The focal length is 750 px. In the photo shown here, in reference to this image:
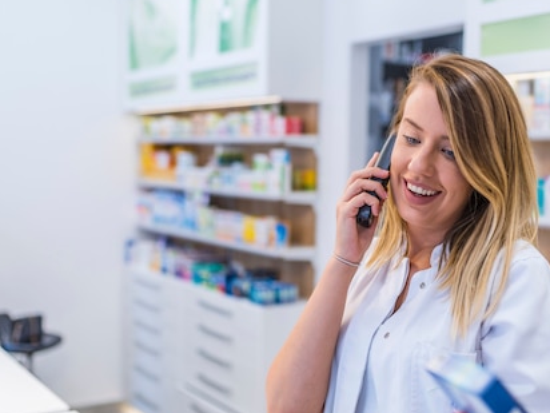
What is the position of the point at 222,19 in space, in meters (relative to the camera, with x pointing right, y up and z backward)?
(-0.29, 1.04, -4.23)

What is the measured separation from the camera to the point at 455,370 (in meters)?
0.96

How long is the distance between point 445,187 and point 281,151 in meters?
2.58

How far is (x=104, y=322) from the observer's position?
17.7 ft

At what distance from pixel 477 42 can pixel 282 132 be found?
1.37m

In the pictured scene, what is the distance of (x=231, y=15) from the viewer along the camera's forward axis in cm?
413

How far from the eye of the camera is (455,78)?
1404 mm

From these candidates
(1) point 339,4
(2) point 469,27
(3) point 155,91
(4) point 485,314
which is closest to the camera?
(4) point 485,314

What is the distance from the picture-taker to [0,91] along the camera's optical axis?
4933 mm

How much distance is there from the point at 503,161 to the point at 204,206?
3529mm

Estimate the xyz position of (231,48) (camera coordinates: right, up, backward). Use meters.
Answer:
(-0.23, 0.86, -4.13)

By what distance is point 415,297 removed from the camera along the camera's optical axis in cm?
147

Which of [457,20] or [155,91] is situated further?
[155,91]

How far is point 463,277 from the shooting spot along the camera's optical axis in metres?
1.37

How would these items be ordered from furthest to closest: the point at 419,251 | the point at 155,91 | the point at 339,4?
1. the point at 155,91
2. the point at 339,4
3. the point at 419,251

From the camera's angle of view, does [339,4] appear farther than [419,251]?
Yes

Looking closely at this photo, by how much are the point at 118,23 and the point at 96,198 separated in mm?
1227

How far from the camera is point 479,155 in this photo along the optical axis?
1.37 m

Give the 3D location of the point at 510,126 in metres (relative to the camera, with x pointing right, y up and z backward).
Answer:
(0.44, 0.15, -1.38)

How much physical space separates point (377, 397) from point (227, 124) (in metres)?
3.11

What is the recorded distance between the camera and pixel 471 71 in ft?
4.59

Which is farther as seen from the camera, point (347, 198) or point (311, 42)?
point (311, 42)

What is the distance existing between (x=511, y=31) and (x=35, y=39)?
3.38 metres
